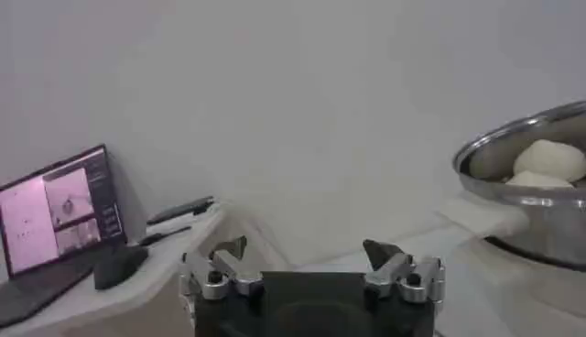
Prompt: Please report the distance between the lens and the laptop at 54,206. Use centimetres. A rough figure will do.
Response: 76 centimetres.

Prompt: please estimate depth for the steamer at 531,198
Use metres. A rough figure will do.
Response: 0.25 metres.

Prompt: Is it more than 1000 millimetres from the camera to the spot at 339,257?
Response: No.

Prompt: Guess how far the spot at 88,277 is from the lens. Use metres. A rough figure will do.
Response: 0.56 metres.

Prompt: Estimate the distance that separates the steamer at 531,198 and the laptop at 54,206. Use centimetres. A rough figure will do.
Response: 95 centimetres.

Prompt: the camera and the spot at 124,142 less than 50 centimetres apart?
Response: No.

